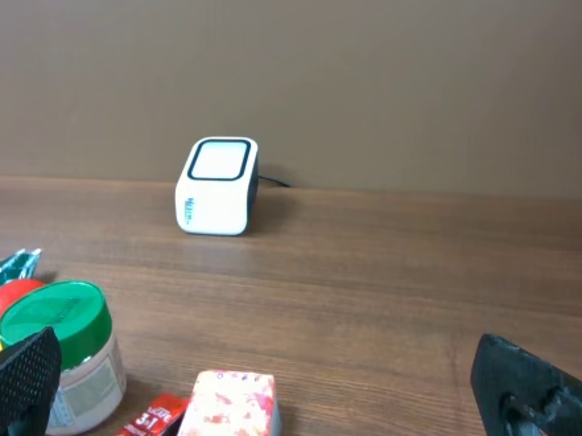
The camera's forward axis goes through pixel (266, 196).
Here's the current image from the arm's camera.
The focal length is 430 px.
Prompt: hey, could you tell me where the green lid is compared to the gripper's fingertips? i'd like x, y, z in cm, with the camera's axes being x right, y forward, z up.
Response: (-13.3, 18.6, -3.7)

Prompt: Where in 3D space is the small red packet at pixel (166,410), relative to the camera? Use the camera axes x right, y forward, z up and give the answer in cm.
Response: (-6.7, 28.6, -14.4)

